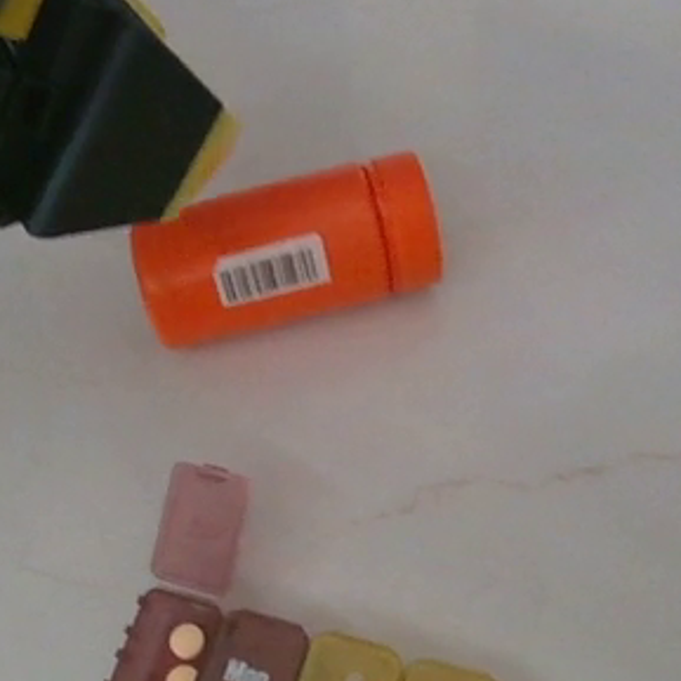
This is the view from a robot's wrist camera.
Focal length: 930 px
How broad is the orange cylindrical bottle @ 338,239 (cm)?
5.0 cm.

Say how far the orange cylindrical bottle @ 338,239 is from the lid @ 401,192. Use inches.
1.1 in.

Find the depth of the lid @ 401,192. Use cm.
32.5 cm.

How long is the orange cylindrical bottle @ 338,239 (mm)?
106 mm.

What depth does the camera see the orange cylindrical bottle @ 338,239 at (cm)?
32.7 cm.

